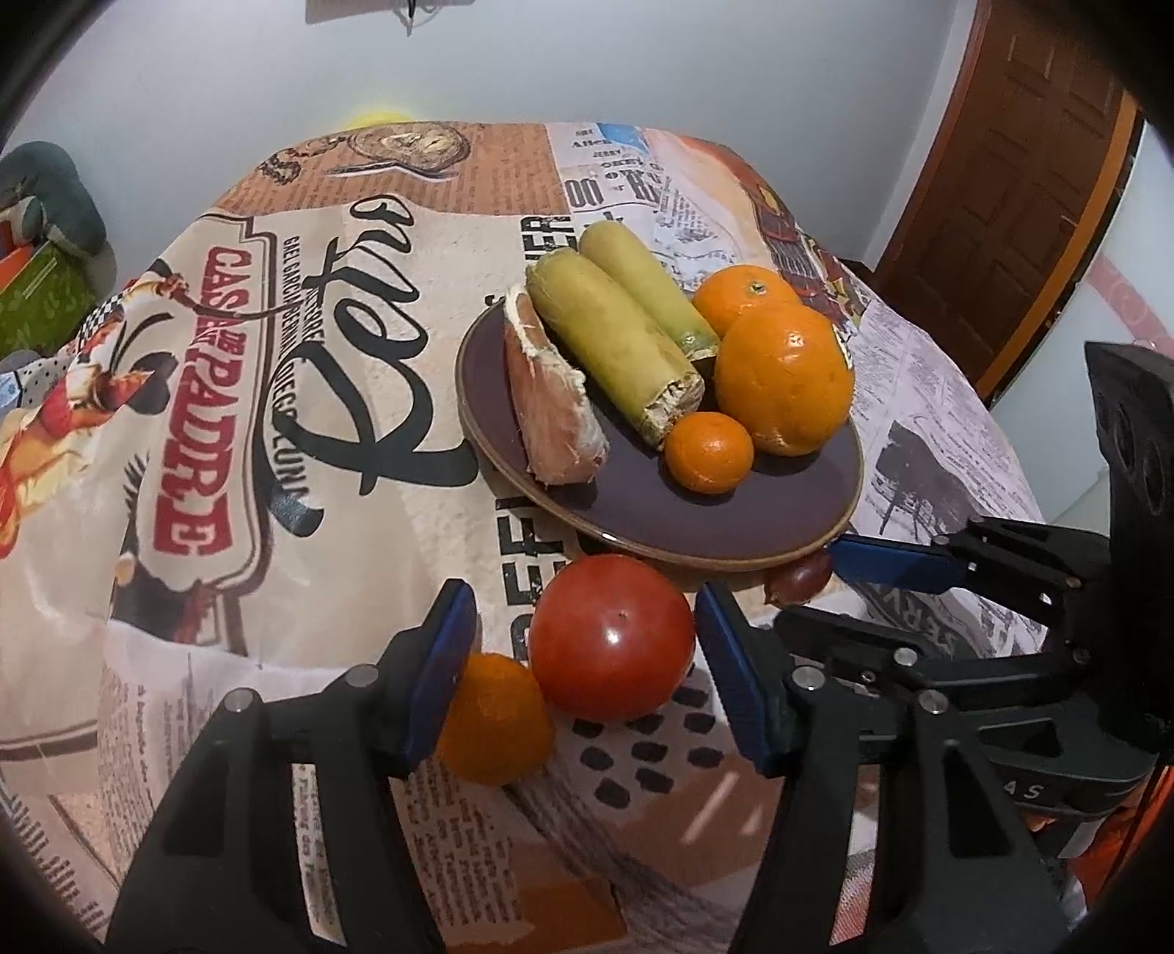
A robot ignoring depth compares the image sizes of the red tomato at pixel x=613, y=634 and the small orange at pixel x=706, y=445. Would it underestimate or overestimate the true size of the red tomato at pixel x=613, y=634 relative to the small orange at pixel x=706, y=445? overestimate
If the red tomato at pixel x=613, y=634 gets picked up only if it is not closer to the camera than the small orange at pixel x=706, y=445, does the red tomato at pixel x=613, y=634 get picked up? no
